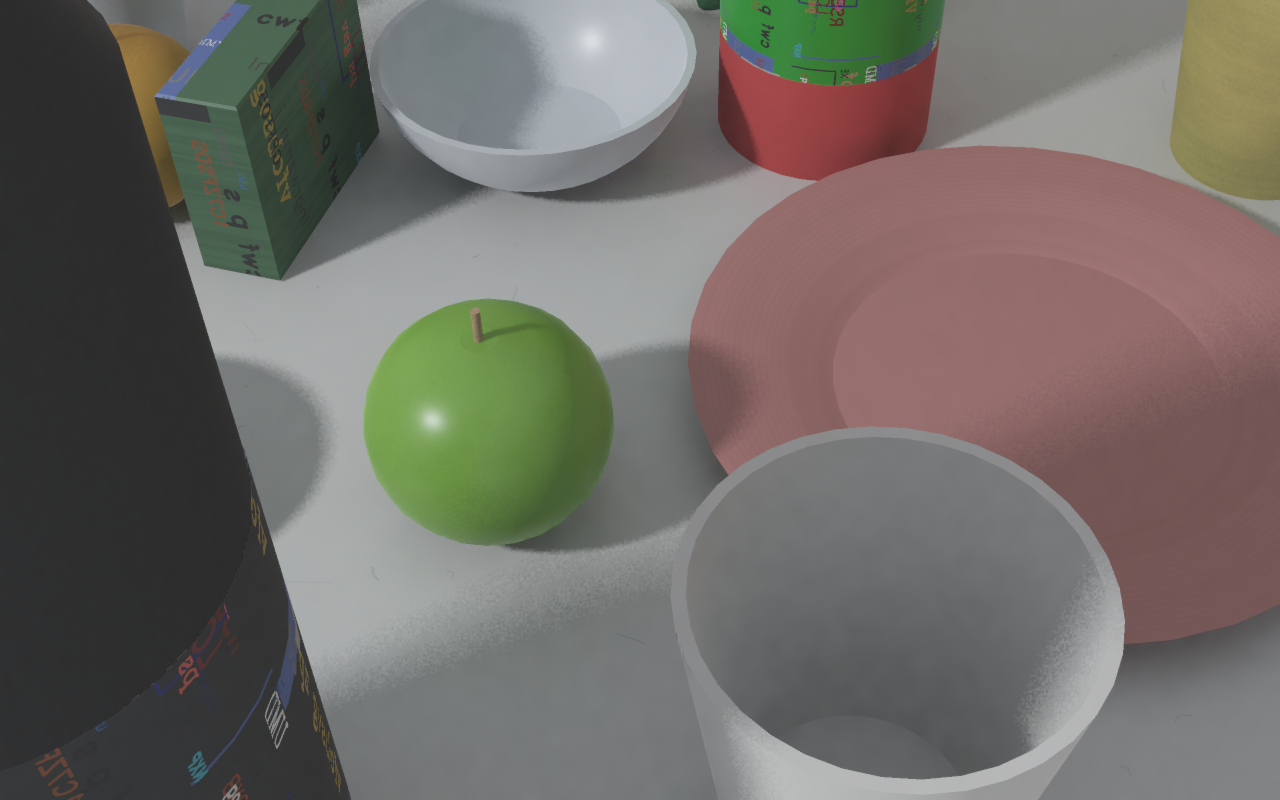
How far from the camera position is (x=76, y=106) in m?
0.180

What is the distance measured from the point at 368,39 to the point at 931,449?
0.354 m

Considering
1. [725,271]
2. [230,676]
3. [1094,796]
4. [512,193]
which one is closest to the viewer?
[230,676]

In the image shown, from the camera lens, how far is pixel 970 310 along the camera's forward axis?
19.34 inches

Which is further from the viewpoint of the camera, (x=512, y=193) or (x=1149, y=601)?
(x=512, y=193)

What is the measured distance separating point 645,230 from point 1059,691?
24.9cm

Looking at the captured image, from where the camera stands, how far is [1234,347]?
0.474 m

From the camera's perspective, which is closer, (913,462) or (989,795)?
(989,795)

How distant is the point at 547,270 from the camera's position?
51.4cm

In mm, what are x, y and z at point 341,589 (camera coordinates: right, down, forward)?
(-81, 52, 427)

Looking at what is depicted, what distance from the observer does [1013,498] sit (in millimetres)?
330

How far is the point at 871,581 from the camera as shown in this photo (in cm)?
36.2

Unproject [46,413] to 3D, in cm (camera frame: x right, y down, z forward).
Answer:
(-7.0, 0.2, 18.4)

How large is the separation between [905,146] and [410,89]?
0.175 meters

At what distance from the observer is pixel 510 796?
383 millimetres

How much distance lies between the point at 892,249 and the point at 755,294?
0.053 metres

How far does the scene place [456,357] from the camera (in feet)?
1.311

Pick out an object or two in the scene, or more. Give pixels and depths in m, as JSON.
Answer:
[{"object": "box", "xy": [268, 127], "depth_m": 0.483}, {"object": "cup", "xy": [892, 622], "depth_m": 0.369}]
